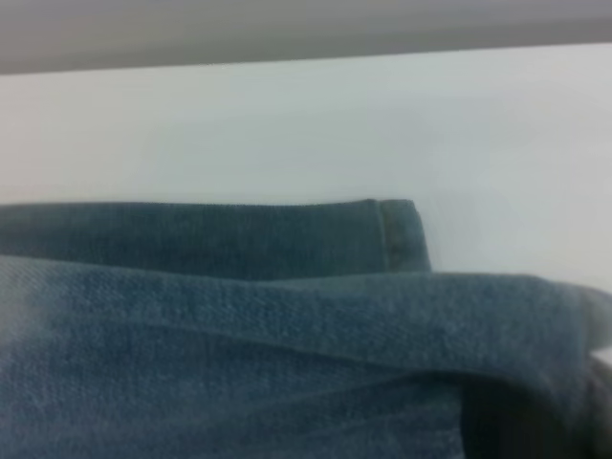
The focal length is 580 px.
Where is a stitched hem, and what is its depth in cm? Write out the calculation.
Position in the image: (398, 235)
Opposite edges: (385, 239), (422, 233)
Size in the image = sqrt((422 - 385)**2 + (239 - 233)**2) = 37 px
True size ~ 1.8 cm
Depth = focal length * true size / size in the image = 580 * 1.8 / 37 = 28.2 cm
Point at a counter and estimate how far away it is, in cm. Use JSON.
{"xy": [382, 123], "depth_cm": 30.3}
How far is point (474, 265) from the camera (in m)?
0.261
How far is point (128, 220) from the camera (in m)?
0.284
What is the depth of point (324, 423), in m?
0.232
